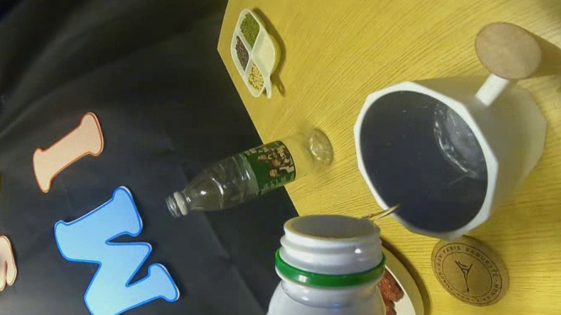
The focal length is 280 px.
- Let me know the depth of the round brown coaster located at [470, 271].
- about 20.6 cm
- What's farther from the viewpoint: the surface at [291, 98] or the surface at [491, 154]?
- the surface at [291, 98]
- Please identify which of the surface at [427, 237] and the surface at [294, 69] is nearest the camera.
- the surface at [427, 237]
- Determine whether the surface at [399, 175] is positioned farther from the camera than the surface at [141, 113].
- no
